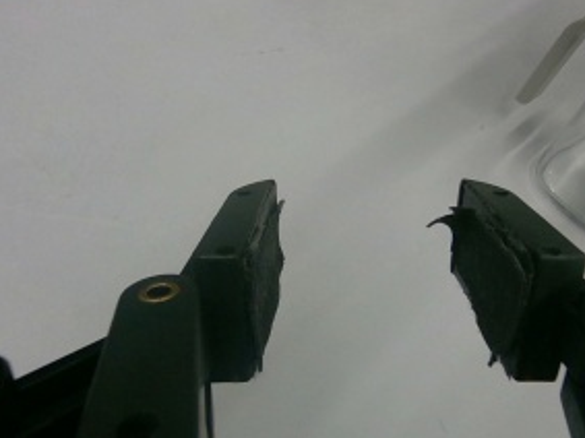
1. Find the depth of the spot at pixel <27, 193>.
The spot at pixel <27, 193> sits about 0.26m away.
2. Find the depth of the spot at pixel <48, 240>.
The spot at pixel <48, 240> sits about 0.25m away.
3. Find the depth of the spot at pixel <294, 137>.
The spot at pixel <294, 137> sits about 0.29m away.
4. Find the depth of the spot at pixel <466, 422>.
The spot at pixel <466, 422> sits about 0.20m away.
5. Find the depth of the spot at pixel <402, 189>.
The spot at pixel <402, 189> sits about 0.27m away.
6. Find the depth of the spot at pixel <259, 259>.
The spot at pixel <259, 259> sits about 0.09m away.
